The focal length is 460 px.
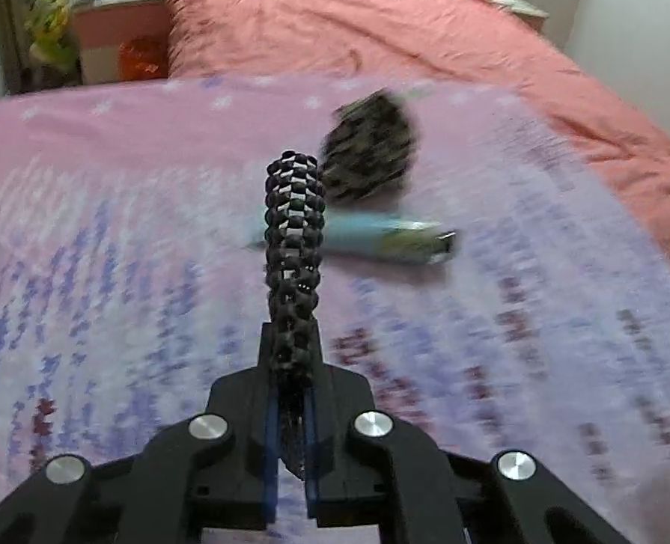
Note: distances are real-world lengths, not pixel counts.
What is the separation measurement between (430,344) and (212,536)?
137 millimetres

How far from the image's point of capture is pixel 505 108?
0.435 metres

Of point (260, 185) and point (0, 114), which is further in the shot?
point (0, 114)

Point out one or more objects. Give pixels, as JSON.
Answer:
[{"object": "black mesh mat", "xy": [293, 248]}]

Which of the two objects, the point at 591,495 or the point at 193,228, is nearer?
the point at 591,495

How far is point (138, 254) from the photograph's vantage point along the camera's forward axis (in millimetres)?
241

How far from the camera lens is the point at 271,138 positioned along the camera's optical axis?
13.23 inches

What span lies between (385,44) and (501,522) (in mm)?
1406

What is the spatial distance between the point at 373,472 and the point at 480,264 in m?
0.220

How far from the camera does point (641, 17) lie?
2053mm

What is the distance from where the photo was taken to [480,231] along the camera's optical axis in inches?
11.55

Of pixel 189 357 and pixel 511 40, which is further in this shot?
pixel 511 40

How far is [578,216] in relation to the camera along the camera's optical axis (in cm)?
32.2

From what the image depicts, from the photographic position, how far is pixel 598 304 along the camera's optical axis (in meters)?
0.262

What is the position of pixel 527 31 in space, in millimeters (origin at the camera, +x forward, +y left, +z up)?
(1616, -835, 978)

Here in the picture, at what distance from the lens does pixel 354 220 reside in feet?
0.841

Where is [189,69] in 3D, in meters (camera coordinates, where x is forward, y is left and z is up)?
(1.072, 0.376, 0.526)

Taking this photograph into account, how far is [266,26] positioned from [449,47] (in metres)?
0.592
